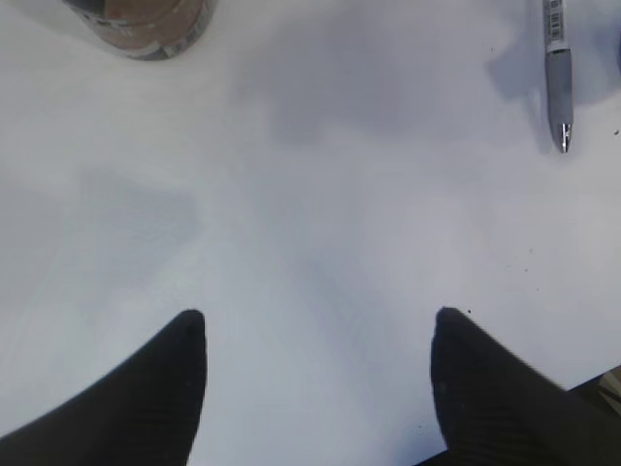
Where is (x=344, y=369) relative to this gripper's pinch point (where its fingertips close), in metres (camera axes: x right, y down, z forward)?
(0.017, 0.054, 0.149)

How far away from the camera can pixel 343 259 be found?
10.44 inches

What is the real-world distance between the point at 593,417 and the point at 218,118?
0.218 metres

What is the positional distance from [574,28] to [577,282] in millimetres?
144

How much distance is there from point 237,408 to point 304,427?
0.039 metres

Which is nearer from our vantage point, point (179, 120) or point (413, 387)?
point (179, 120)

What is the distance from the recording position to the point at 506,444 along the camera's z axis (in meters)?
0.079

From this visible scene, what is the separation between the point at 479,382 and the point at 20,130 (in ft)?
0.809

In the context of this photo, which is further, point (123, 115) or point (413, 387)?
point (413, 387)

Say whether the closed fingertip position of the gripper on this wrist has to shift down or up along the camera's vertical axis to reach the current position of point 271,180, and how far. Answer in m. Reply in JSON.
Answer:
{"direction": "up", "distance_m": 0.052}

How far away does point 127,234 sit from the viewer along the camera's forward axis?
25.2 centimetres

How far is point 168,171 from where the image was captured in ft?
0.827

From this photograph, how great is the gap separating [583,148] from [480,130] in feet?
0.204

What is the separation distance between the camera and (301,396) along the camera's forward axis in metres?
0.267

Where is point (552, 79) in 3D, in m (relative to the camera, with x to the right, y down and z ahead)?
(0.133, -0.076, 0.266)

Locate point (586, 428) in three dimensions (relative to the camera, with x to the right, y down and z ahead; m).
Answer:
(0.040, 0.031, 0.070)

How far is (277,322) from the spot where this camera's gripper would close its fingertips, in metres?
0.147

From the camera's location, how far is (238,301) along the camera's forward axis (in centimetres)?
26.0

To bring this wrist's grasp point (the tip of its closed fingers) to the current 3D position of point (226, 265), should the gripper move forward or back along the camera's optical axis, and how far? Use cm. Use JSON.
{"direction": "forward", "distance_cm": 13.8}

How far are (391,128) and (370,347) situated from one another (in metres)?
0.123

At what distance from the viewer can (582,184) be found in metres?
0.277

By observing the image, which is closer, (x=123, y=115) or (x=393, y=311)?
(x=123, y=115)

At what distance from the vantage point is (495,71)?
26.8 centimetres

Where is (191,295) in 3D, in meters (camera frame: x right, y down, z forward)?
(-0.064, 0.042, 0.257)

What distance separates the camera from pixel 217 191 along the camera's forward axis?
25.6 cm
